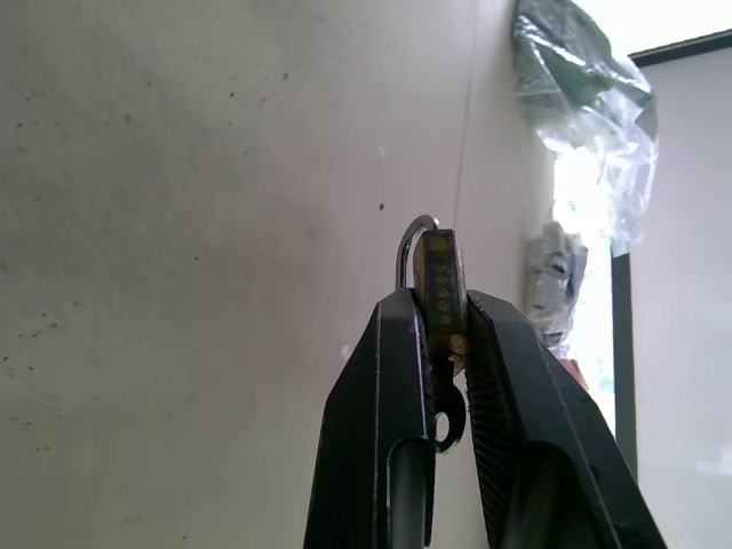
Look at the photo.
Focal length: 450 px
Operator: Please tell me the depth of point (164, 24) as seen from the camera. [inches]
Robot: I'd say 4.6 inches.
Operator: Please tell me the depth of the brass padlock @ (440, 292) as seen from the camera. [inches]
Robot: I'd say 3.5 inches.
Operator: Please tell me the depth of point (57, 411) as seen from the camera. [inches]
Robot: I'd say 3.7 inches.
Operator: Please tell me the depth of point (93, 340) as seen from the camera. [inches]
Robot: I'd say 3.9 inches.
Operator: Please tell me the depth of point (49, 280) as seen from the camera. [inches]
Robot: I'd say 3.6 inches.
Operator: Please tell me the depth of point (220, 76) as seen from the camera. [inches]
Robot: I'd say 5.3 inches.
